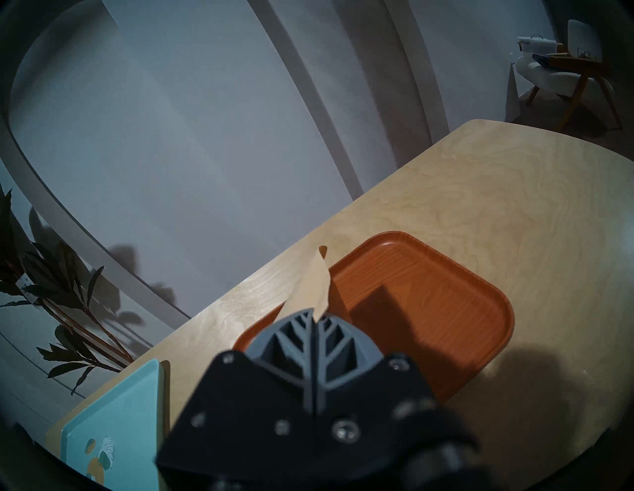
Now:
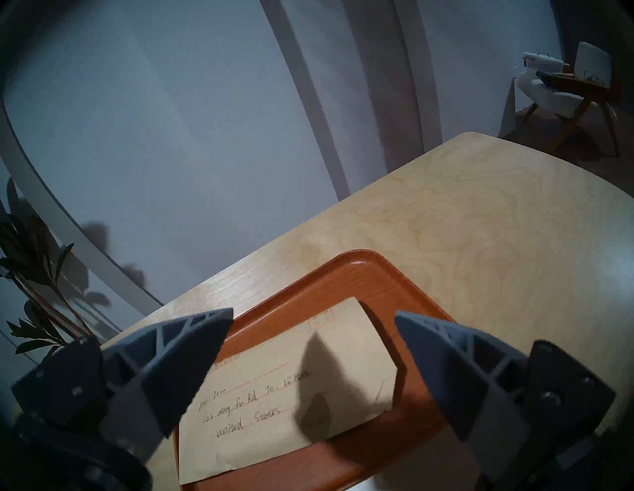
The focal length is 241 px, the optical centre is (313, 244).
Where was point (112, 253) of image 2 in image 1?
[141, 274]
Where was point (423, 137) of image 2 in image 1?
[430, 132]
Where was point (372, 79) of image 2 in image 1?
[374, 83]
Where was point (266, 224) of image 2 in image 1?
[286, 233]
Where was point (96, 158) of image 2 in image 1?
[119, 184]
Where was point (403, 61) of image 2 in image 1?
[402, 62]
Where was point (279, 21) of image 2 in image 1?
[279, 38]
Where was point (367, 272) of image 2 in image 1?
[396, 250]
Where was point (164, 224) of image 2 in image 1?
[189, 241]
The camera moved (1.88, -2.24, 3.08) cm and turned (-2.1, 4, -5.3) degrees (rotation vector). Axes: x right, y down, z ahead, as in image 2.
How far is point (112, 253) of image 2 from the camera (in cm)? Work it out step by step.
Match in image 1: (141, 274)
Lens distortion: too large to triangulate
Estimated depth: about 121.6 cm
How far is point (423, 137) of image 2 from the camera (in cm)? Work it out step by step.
Match in image 1: (430, 132)
Lens distortion: too large to triangulate
Estimated depth: about 159.7 cm
